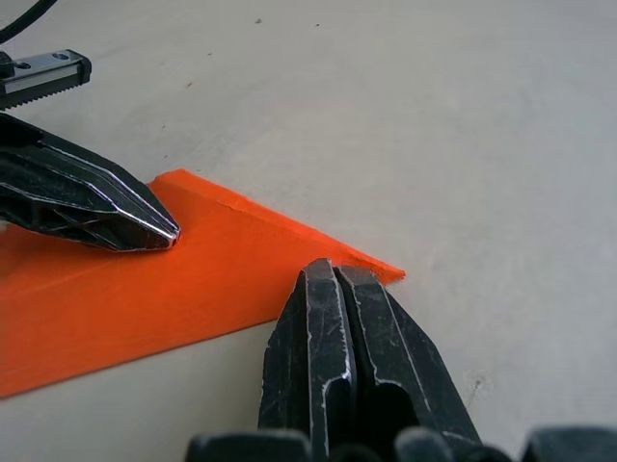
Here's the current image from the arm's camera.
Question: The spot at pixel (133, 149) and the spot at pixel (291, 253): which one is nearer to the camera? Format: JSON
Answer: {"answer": "spot at pixel (291, 253)"}

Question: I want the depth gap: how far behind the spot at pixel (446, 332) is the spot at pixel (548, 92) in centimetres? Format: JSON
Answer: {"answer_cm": 5.0}

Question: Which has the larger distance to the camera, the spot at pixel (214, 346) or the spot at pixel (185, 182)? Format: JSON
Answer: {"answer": "spot at pixel (185, 182)"}

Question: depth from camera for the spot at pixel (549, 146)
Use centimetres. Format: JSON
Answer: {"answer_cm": 12.8}

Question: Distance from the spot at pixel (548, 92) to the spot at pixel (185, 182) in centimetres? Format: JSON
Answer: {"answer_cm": 14.6}

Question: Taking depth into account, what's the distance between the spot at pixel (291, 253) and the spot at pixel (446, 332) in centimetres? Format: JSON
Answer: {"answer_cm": 4.7}

